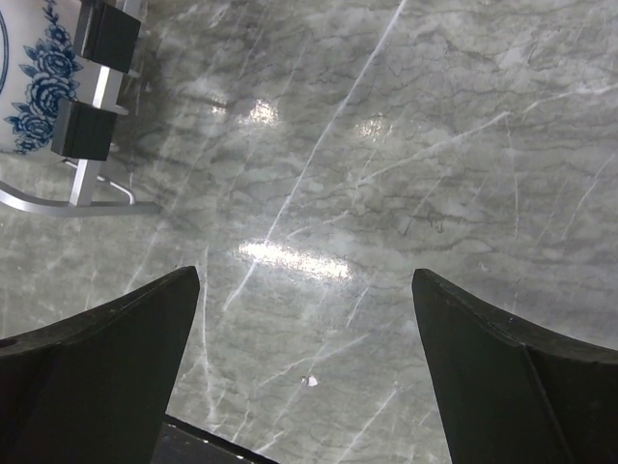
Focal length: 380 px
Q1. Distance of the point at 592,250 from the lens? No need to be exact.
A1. The point at 592,250 sits about 0.20 m away.

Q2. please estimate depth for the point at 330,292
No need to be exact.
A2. That's 0.25 m.

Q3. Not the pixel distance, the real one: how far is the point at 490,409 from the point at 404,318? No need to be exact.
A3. Around 0.16 m.

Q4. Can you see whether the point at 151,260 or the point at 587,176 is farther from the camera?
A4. the point at 151,260

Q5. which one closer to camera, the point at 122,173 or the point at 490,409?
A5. The nearer one is the point at 490,409.

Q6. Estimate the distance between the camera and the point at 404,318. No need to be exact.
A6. Estimated at 0.24 m.

